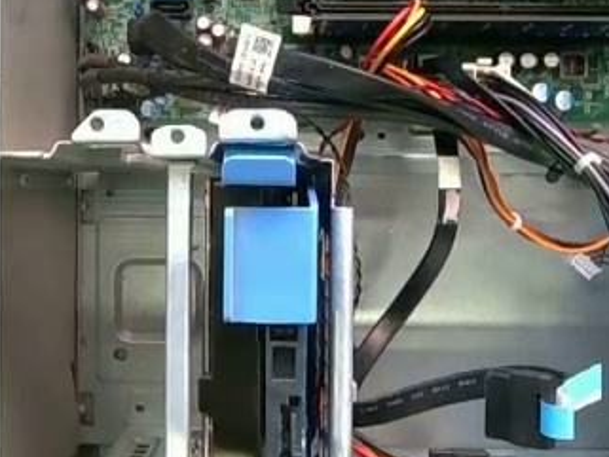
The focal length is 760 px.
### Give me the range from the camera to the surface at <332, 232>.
about 7.1 inches

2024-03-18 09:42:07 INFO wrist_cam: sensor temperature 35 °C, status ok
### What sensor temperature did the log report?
35 °C

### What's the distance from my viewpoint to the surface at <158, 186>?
about 12.4 inches

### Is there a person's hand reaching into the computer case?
No, there isn't.

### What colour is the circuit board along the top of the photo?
The circuit board is green.

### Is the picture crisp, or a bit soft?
A bit soft

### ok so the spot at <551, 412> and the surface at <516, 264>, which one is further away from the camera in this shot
the surface at <516, 264>

